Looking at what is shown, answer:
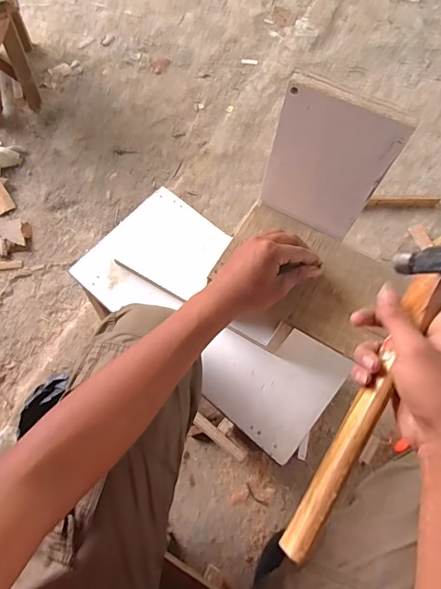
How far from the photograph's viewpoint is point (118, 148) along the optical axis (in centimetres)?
109.1

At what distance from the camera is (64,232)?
39.09 inches

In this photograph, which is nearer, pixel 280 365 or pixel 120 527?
pixel 120 527

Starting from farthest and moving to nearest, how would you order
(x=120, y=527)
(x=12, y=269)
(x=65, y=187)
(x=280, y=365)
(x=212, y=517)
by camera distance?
(x=65, y=187)
(x=12, y=269)
(x=212, y=517)
(x=280, y=365)
(x=120, y=527)

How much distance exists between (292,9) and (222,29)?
25.9 cm

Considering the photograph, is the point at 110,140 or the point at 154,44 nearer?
the point at 110,140

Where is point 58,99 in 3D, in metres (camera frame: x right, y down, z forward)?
(-0.475, -0.571, 1.135)

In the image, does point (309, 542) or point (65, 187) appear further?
point (65, 187)

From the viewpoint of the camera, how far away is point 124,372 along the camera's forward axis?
0.391m

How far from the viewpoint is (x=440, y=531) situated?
31.6 centimetres

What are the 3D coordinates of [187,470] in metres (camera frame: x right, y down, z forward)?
(-0.064, 0.319, 0.797)

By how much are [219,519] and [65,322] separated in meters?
0.486

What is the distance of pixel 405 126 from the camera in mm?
372

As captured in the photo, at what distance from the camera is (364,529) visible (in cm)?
47.2

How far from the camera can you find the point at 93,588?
0.414 metres

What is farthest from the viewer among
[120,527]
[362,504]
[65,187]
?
[65,187]

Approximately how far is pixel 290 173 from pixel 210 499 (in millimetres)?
593

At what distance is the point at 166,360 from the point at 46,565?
0.225 m

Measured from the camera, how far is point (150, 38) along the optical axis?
1266mm

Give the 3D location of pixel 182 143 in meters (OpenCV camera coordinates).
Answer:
(-0.107, -0.418, 1.110)

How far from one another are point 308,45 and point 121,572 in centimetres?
141.2

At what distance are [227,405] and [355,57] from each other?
1188 millimetres

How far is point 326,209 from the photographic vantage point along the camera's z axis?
50.7cm
